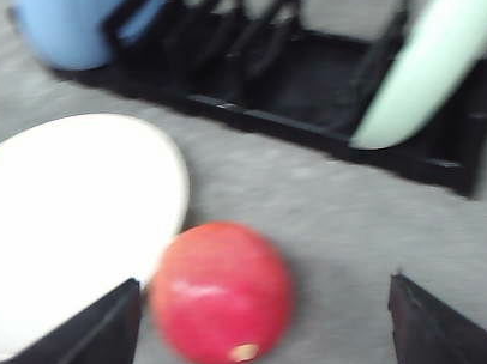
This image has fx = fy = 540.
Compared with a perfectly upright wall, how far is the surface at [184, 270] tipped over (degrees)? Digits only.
82
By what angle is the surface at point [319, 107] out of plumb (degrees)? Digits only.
88
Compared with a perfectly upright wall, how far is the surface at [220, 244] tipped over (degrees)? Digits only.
69
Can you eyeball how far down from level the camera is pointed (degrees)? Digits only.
51
